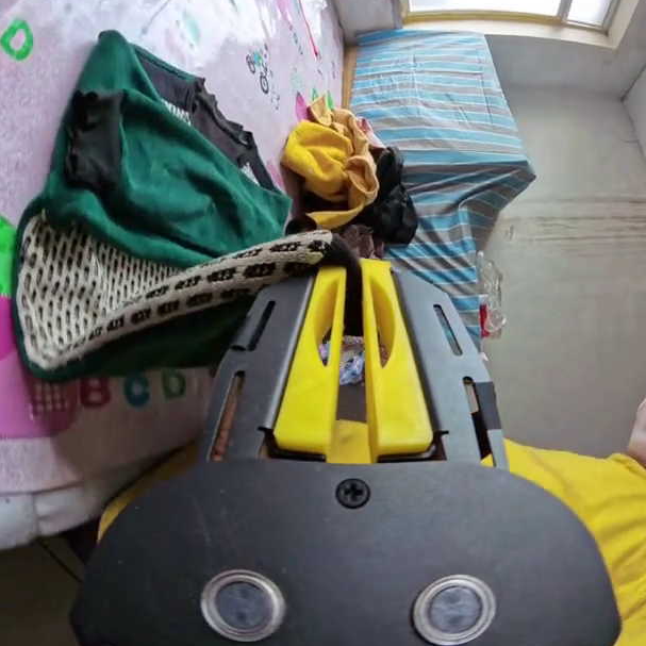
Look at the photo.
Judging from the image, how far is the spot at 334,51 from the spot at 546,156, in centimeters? 190 centimeters
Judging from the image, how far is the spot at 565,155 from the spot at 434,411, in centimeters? 293 centimeters
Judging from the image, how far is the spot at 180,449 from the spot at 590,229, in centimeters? 280 centimeters
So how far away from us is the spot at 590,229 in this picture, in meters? 1.71 meters
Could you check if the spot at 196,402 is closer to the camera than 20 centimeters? No
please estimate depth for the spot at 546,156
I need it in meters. 1.78 meters
